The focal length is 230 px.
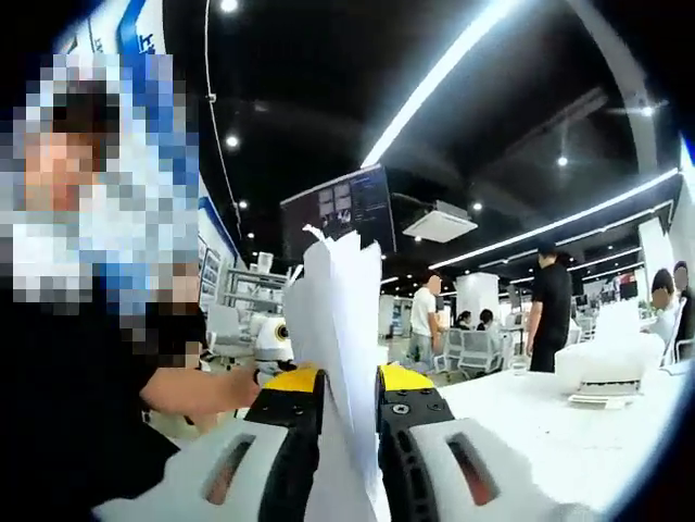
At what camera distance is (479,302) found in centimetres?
506.6

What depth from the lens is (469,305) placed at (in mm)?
5094

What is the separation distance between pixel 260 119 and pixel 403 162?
5.872 ft

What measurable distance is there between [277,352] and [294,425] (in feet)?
0.825

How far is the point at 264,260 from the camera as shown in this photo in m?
4.635

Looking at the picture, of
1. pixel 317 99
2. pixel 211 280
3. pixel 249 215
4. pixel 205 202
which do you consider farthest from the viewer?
pixel 249 215

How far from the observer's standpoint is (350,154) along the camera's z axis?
2.587m

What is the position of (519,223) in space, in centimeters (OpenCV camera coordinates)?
(314.0, -75.4, 329.3)

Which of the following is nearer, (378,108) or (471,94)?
(471,94)

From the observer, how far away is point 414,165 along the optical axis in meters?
2.623

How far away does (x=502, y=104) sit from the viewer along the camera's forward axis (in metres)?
1.446

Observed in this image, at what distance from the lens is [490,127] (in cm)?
177.8

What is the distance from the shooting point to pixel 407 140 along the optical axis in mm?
2247

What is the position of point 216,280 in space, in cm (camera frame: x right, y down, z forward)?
(-248.9, 29.1, 383.0)

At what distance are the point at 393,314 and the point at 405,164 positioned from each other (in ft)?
11.437

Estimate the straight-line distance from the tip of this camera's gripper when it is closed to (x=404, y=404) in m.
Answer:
0.053

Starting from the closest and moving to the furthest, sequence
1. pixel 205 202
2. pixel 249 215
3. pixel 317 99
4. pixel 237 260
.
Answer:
pixel 317 99 → pixel 205 202 → pixel 249 215 → pixel 237 260

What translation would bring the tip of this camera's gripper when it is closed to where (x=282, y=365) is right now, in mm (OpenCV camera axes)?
(-98, 78, 146)

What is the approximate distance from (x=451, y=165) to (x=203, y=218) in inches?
136.74

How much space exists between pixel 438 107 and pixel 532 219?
2.842 m

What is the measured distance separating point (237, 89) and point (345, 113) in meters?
1.175

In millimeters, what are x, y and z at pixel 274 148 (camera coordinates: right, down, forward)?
(-927, -1456, 2507)

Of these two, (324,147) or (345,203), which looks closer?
(345,203)

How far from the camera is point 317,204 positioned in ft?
3.241

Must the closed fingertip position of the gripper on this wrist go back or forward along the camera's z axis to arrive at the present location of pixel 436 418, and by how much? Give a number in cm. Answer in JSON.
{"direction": "back", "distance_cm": 6.3}

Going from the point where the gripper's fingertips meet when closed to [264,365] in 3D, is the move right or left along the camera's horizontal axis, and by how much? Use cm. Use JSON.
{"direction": "left", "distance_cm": 12.4}

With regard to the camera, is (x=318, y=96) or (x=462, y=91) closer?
(x=462, y=91)
